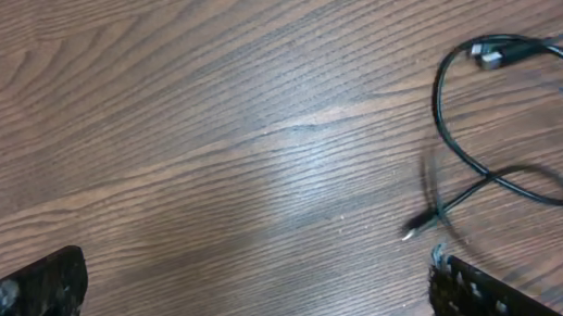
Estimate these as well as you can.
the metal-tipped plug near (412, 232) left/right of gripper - right
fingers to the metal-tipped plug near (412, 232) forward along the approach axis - 142 mm
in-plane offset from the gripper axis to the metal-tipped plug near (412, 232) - right: 114 mm / down: 108 mm
